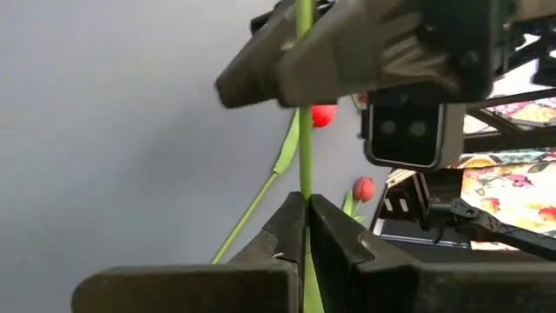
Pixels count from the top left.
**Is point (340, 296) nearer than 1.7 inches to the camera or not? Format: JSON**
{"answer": false}

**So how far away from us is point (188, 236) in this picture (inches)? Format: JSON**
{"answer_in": 9.6}

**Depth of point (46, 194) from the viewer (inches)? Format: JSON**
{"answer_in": 6.8}

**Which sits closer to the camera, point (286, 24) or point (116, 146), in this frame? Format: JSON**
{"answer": "point (286, 24)"}

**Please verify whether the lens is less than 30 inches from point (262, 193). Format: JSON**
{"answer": true}

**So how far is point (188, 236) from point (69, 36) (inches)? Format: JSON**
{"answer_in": 6.8}

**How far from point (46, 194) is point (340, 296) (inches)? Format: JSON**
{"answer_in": 7.6}

